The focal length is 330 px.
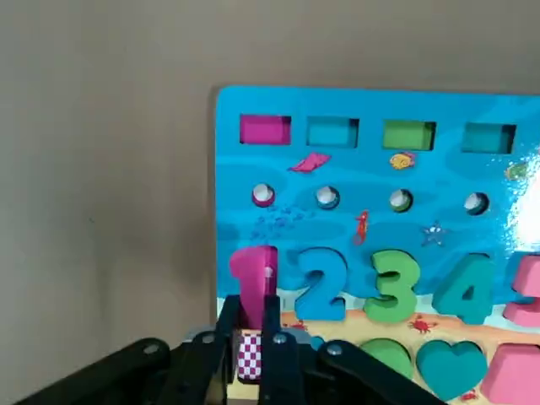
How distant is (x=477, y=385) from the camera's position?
7.45 inches

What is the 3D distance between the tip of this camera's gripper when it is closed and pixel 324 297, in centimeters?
4.0

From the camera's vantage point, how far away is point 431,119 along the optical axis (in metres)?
0.157

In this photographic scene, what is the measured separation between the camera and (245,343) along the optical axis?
0.165 meters

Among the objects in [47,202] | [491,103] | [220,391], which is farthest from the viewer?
[47,202]

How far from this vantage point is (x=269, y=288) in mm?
152

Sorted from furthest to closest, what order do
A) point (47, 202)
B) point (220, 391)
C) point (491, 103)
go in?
1. point (47, 202)
2. point (491, 103)
3. point (220, 391)

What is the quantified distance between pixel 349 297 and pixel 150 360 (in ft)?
0.368

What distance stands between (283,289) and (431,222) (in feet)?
0.280

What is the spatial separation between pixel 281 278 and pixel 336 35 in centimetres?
12.5

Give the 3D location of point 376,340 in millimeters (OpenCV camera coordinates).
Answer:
(59, 75, 183)

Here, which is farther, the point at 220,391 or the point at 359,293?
the point at 359,293

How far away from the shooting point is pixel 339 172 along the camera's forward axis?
0.537 feet

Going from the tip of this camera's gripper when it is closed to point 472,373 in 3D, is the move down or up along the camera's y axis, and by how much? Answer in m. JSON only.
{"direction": "down", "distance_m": 0.042}

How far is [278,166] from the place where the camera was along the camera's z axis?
16.4 cm

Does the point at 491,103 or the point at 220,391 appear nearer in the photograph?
the point at 220,391

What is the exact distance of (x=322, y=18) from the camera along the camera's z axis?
0.154 metres

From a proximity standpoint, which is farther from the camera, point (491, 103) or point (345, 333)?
point (345, 333)

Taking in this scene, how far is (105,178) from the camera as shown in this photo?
0.172 metres

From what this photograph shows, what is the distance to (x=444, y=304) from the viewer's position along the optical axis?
0.562 feet

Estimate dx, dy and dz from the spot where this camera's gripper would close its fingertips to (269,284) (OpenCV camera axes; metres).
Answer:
(0.007, -0.015, -0.004)

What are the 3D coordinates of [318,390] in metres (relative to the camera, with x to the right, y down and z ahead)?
(0.015, 0.057, 0.100)

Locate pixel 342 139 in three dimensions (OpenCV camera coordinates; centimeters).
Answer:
(3.6, -3.4, 16.3)

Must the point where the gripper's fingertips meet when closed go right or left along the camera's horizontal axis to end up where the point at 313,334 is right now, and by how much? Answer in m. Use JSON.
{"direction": "right", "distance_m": 0.032}

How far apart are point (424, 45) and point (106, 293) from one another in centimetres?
21.3

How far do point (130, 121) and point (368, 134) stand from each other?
0.392ft

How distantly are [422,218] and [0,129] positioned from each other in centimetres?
22.3
